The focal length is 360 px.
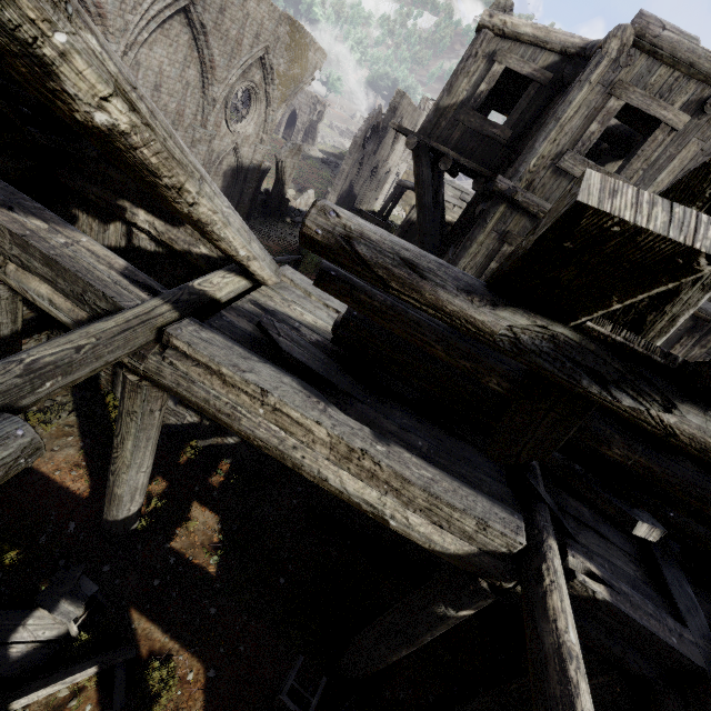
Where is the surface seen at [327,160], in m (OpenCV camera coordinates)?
(-3.63, -25.01, 45.59)

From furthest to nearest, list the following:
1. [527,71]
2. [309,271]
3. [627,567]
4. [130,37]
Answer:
[309,271]
[130,37]
[527,71]
[627,567]

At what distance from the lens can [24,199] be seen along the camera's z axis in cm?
416

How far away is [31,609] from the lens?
534 centimetres

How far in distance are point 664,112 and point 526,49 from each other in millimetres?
3576

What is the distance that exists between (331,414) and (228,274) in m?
2.55

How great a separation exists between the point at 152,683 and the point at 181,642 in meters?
0.60

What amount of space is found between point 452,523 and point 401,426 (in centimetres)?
119

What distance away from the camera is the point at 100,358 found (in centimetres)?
321

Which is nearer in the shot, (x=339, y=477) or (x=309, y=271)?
(x=339, y=477)

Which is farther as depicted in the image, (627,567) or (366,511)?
(627,567)

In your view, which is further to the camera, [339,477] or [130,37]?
[130,37]

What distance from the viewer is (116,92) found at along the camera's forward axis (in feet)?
6.01

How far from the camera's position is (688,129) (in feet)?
19.5

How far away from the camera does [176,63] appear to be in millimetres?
11977

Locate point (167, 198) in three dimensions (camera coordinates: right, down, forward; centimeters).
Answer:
(-142, -119, 269)

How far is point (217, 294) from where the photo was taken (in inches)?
183

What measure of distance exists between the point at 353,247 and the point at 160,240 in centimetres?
594

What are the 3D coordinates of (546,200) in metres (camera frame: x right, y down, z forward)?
(3.64, -2.96, 6.79)

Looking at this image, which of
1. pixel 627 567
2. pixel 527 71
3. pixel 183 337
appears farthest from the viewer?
pixel 527 71

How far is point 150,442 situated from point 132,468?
64cm

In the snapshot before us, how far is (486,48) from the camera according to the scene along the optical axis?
7.94 metres

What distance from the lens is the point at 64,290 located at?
3.87 m
